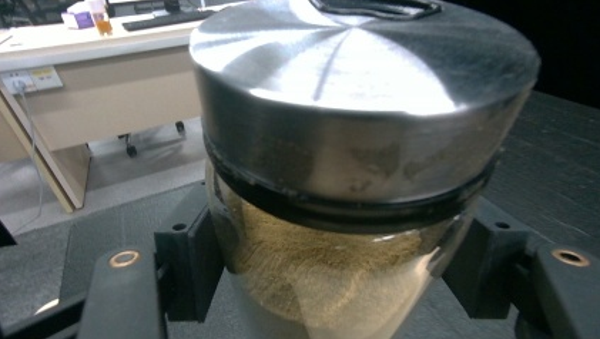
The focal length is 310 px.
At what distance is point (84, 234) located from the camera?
0.988ft

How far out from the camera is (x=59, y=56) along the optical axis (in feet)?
3.578

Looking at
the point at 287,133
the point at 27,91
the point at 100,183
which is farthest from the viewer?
the point at 100,183

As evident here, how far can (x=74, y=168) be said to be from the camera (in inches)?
57.68

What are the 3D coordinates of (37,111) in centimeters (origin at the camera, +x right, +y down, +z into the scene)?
(-98.3, -21.6, 115.3)

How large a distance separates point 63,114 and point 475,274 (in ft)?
4.900

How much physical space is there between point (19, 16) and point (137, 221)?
6.086 feet

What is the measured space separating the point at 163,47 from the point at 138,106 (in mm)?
265

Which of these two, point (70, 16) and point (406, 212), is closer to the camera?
point (406, 212)

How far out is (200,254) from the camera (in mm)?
76

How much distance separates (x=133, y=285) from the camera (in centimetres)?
6.1

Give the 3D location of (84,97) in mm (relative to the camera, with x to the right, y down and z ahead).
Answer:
(-834, -279, 1192)

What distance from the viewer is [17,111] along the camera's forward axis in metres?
1.123

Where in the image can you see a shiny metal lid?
(362,53)

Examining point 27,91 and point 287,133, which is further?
point 27,91

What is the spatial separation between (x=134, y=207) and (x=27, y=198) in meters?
1.609

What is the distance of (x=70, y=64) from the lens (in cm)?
111.8

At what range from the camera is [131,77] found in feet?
4.019
